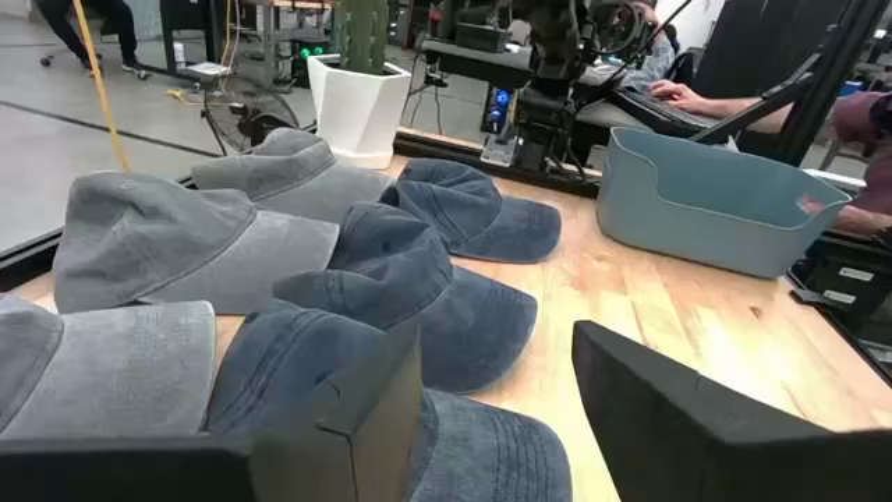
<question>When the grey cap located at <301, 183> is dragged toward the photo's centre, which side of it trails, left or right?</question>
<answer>left</answer>
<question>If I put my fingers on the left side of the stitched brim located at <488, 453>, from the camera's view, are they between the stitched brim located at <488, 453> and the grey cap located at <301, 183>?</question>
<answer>yes</answer>
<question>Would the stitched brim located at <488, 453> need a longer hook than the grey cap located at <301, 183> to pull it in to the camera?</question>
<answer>no</answer>
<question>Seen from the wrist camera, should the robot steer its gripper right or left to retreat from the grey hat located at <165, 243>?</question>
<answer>right</answer>
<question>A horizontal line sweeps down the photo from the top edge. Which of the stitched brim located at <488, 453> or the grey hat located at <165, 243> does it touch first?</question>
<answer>the grey hat</answer>
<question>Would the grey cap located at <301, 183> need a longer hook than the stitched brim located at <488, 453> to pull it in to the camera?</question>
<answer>yes</answer>
